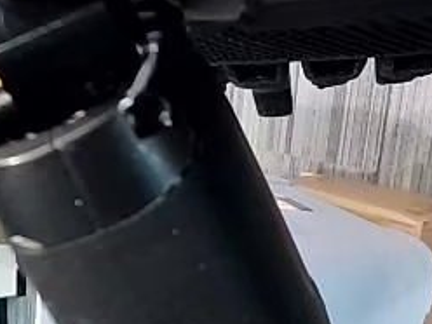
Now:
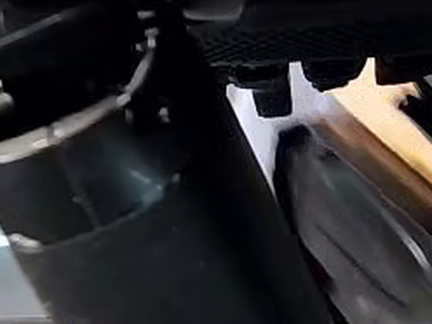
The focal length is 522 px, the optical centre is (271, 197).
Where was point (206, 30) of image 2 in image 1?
on the gripper
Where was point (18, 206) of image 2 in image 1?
on the gripper
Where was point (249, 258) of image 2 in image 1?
on the gripper
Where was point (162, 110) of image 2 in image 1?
on the gripper
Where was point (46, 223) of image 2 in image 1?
on the gripper
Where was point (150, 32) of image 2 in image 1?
on the gripper
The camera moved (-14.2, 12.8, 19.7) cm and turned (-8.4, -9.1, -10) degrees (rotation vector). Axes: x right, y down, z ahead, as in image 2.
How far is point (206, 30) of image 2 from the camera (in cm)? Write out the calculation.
In image 1: it moves with the camera, so can't triangulate
Depth by eye ~ 6.4 cm
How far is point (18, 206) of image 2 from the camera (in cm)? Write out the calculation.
In image 1: it moves with the camera, so can't triangulate
Depth by eye ~ 6.0 cm
